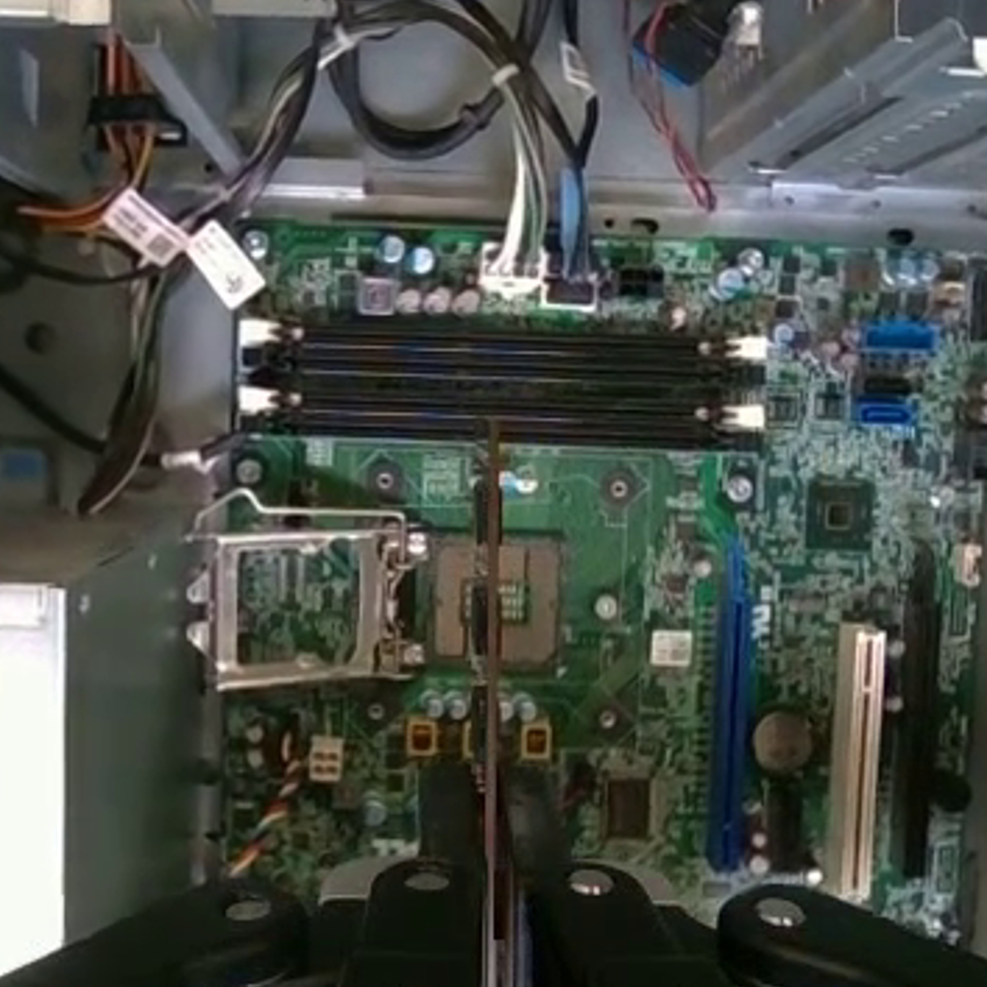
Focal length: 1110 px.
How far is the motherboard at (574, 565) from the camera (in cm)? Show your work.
Real size ≈ 24.5 cm
Opposite edges: (217, 541), (976, 594)
Apparent size = sqrt((976 - 217)^2 + (594 - 541)^2) = 761 px
Distance = focal length * real size / apparent size = 1110 * 24.5 / 761 = 35.7 cm
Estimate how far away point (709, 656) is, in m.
0.357
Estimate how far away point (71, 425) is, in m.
0.358
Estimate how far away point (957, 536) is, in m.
0.356
